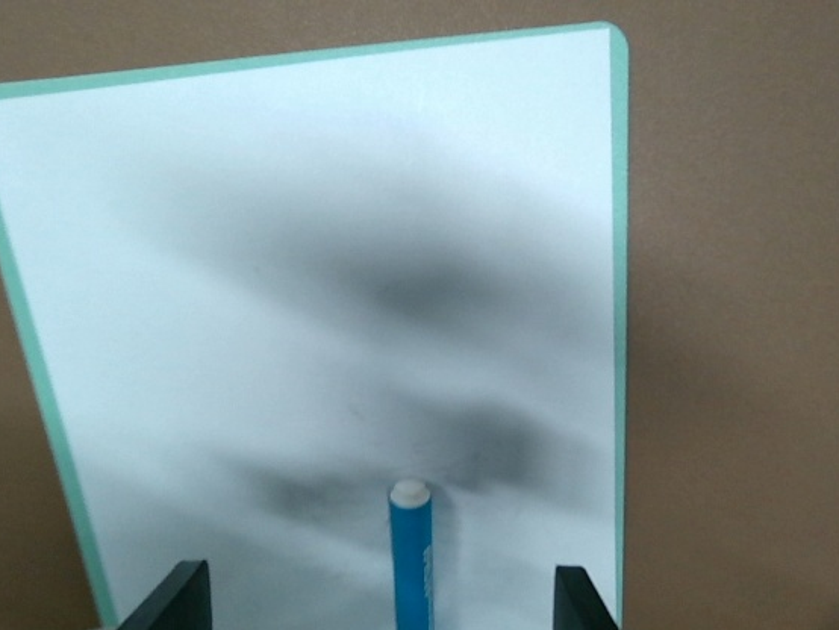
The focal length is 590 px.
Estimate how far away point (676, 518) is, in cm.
23.2
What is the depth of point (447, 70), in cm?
18.9
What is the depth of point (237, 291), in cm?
21.1
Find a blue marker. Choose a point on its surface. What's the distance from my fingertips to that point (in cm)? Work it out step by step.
Where the fingertips would meet: pixel (387, 579), depth ≈ 16.4 cm
Blue marker: pixel (411, 603), depth ≈ 22.6 cm
Forward = object depth - fingertip depth = 22.6 - 16.4 = 6.2 cm
Right of the fingertips ≈ 0.5 cm
Down from the fingertips ≈ 3.2 cm
Total distance = √(forward² + right² + down²) = √(6.2² + 0.5² + 3.2²) = 7.0 cm
